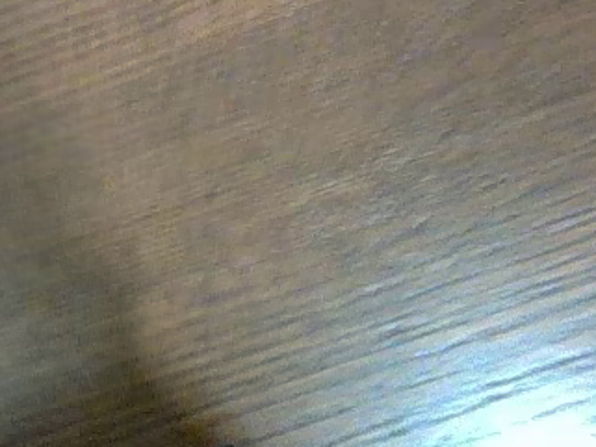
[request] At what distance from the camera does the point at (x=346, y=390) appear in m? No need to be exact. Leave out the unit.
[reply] 0.13
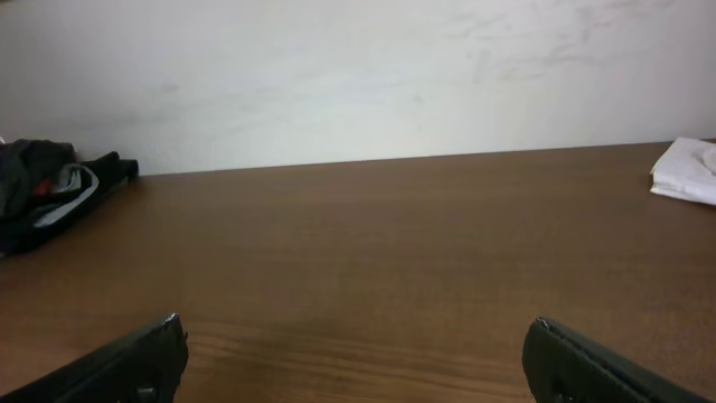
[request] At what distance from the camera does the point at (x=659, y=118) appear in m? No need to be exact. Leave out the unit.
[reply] 0.52
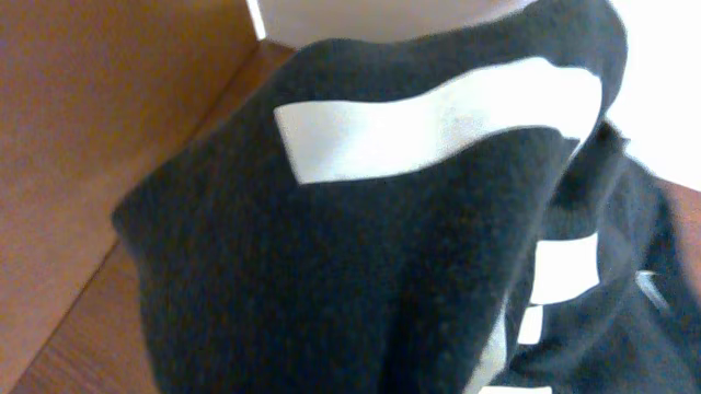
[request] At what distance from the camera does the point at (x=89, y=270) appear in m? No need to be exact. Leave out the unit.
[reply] 0.31
